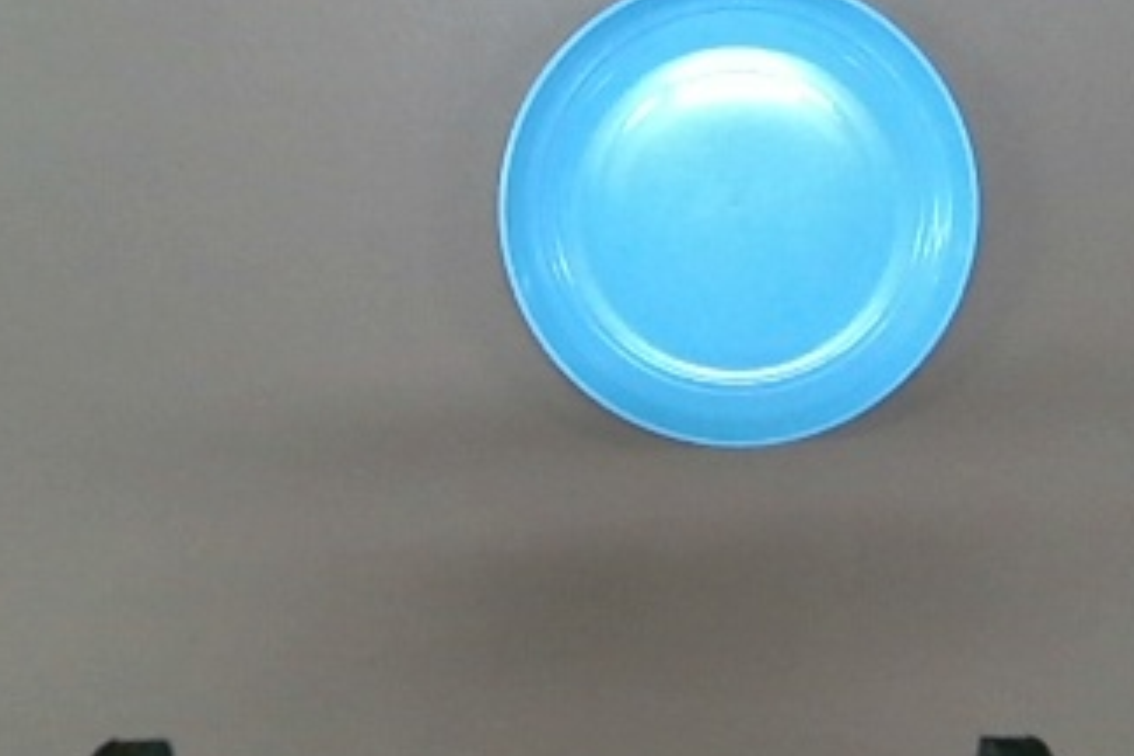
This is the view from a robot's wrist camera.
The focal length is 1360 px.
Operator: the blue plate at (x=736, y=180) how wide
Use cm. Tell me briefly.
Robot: Looks like 19.9 cm.
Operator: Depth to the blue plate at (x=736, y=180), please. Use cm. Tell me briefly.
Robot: About 57.7 cm.
